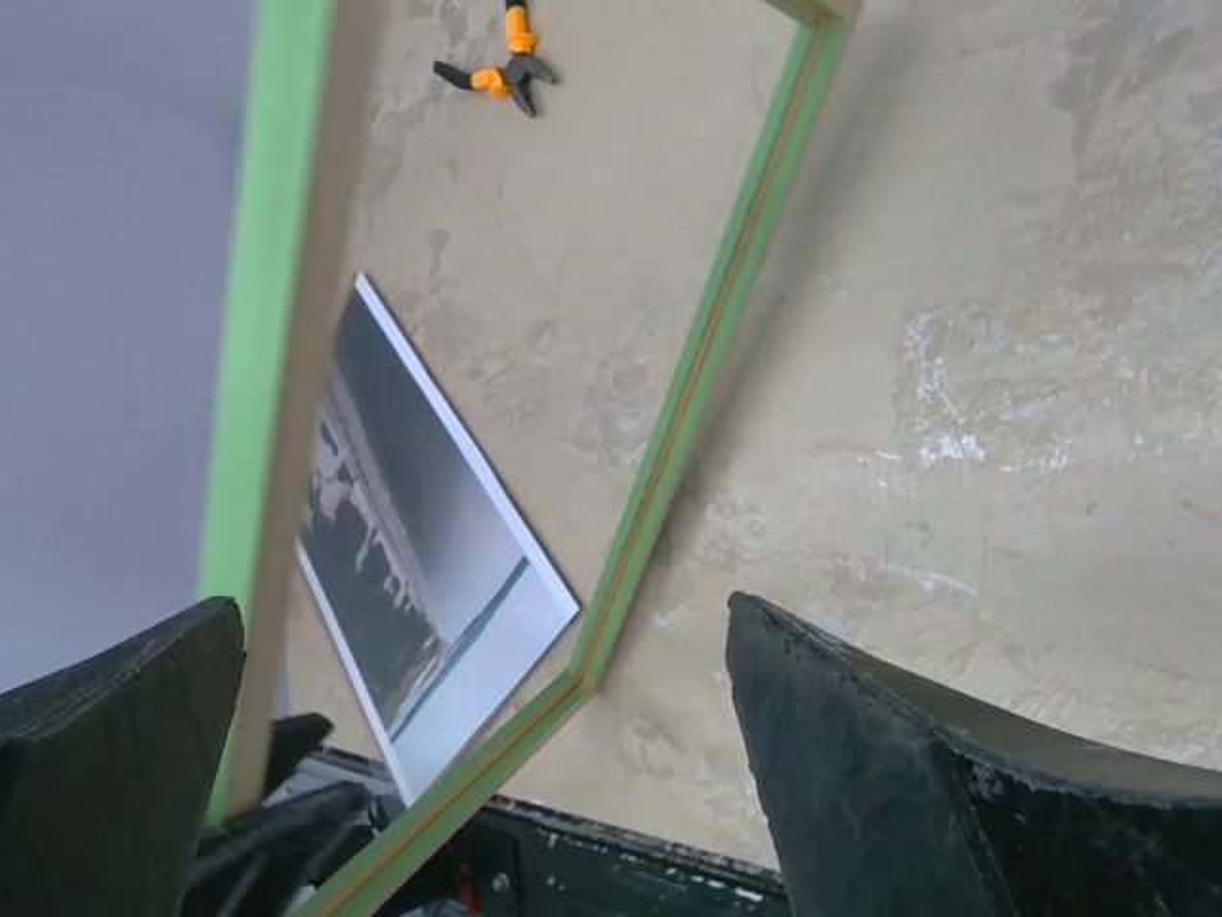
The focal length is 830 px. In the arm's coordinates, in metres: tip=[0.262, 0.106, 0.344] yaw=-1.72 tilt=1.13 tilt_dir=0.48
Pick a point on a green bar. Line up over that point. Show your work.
Green bar: pixel (235, 511)
Going straight down, the gripper lands at: (1075, 536)
Offset right in the picture ≈ -0.090 m
Offset up in the picture ≈ 0.016 m
Picture right, in the arm's axes = (cos(yaw), sin(yaw)) = (cos(-1.72), sin(-1.72)) = (-0.149, -0.989)
Picture up, in the arm's axes = (-sin(yaw), cos(yaw)) = (0.989, -0.149)
Move = offset right × picture right + offset up × picture up = -0.090 × (-0.149, -0.989) + 0.016 × (0.989, -0.149) = (0.029, 0.087) m
Goal = tip + move = (0.262, 0.106) + (0.029, 0.087) = (0.291, 0.193) m
Distance to move = √(0.029² + 0.087²) = 0.092 m
Already lined up (within 0.02 m)? 0.092 ≥ 0.02, so no
